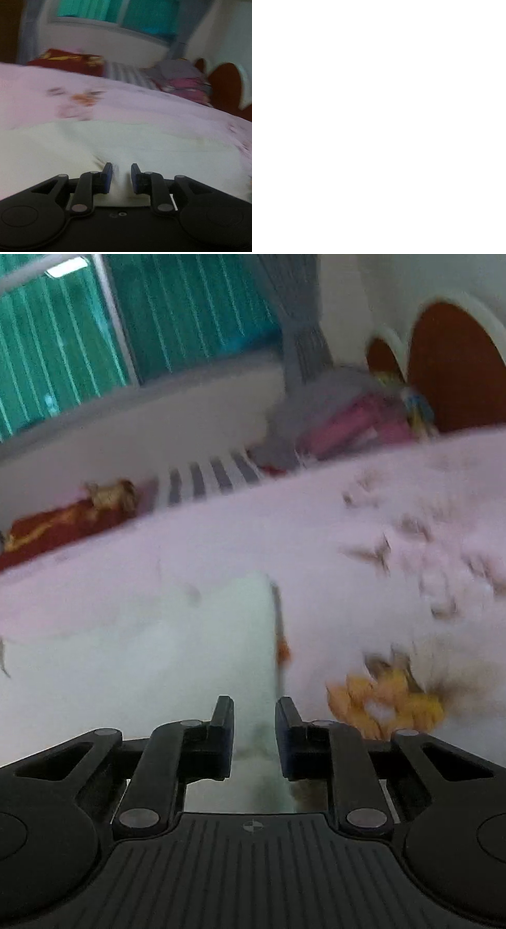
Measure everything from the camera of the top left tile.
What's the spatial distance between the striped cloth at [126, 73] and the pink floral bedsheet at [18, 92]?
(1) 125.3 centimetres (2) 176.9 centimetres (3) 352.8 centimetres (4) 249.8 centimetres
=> 1
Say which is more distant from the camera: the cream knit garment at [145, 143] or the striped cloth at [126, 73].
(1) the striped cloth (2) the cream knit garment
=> 1
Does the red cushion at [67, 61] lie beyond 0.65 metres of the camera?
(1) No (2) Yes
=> 2
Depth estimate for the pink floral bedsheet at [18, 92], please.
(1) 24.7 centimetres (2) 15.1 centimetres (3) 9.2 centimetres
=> 1
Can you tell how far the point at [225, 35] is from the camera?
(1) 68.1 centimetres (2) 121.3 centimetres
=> 2
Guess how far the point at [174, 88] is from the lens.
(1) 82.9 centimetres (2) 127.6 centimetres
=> 2
